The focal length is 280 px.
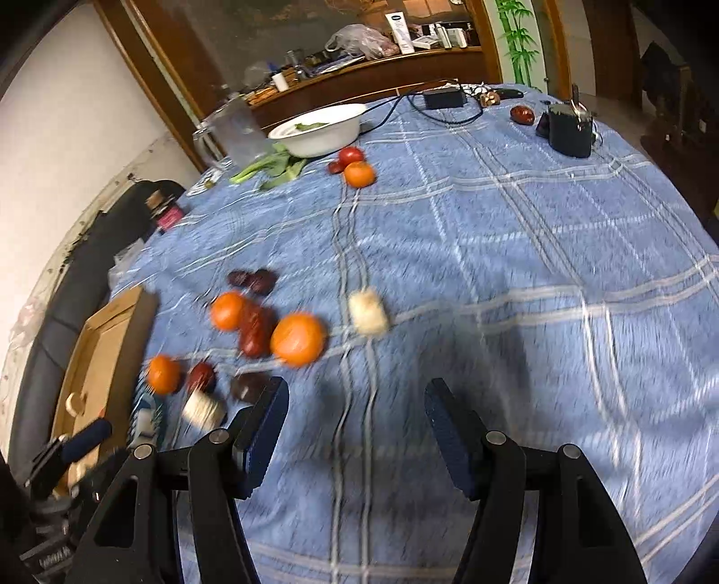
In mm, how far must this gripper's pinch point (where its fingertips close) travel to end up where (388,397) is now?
23

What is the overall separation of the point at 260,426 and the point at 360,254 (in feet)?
0.51

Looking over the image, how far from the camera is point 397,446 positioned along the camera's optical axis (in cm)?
12.4

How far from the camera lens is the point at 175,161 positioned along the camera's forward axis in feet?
4.05

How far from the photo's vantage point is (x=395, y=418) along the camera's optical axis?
133 mm

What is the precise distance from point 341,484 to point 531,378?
0.366 feet

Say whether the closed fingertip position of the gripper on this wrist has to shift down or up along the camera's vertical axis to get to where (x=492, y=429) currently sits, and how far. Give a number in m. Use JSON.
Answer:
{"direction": "down", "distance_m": 0.020}

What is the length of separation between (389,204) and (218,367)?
0.20 meters

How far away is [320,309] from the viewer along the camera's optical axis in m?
0.20

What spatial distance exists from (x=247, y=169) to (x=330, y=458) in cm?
47.6

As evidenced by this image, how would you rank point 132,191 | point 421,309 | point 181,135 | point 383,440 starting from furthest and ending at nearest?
point 181,135
point 132,191
point 421,309
point 383,440

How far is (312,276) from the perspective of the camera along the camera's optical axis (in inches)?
8.59

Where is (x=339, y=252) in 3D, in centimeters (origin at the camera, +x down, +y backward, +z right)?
(-4.6, -21.9, -1.3)

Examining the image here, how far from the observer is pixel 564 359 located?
11.5 centimetres

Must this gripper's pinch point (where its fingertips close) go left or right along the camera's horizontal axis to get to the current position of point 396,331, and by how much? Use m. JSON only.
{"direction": "right", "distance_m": 0.023}

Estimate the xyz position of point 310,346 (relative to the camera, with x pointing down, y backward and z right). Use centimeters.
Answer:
(2.1, -16.1, -2.6)

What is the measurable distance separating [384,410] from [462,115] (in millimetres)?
435

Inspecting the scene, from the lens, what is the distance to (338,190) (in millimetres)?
288

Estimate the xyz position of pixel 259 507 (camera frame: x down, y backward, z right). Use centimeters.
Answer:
(11.6, -12.4, -5.6)

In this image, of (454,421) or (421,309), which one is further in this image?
(421,309)

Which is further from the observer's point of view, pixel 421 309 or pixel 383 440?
pixel 421 309

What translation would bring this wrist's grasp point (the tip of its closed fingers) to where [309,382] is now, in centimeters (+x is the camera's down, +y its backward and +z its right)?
(0.8, -3.5, -2.9)

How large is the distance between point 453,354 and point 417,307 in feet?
0.13

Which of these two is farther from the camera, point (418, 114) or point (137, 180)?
point (137, 180)

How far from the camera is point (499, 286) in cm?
14.7

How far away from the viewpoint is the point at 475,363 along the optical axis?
0.435 ft

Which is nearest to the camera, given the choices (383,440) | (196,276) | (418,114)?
(383,440)
